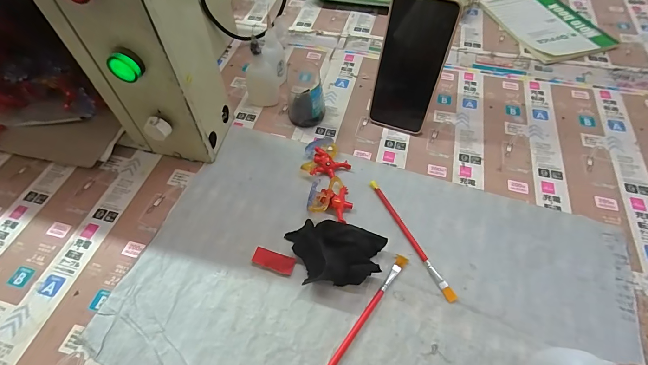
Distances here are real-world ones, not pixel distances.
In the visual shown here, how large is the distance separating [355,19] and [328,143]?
32.1 cm

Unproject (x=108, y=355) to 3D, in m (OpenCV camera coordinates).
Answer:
(-0.195, 0.156, 0.296)

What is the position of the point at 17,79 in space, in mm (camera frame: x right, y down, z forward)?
(-416, -139, 444)

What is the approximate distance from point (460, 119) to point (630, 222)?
0.222m

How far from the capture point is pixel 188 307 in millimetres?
318

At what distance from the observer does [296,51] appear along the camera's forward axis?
1.823 ft

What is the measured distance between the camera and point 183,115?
35.5 cm

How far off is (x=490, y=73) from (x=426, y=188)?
25.7cm

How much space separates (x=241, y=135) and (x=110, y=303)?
243mm

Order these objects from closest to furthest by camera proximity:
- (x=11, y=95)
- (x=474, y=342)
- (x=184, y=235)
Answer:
(x=474, y=342) < (x=184, y=235) < (x=11, y=95)

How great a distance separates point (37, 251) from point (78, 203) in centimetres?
6.3

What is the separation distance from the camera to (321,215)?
0.375m

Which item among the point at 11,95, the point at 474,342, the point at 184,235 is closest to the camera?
the point at 474,342

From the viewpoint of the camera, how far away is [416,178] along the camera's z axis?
40.3 cm

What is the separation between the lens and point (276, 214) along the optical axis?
0.382 m

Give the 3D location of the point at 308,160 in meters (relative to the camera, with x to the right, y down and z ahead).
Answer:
(-0.020, -0.028, 0.419)

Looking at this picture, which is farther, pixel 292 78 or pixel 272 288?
pixel 292 78

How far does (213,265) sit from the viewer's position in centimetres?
34.3

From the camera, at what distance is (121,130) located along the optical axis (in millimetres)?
427

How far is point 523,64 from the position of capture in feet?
1.712

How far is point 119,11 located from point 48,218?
257mm

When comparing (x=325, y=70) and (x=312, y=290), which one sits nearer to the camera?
(x=312, y=290)

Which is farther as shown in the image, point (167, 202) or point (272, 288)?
point (167, 202)
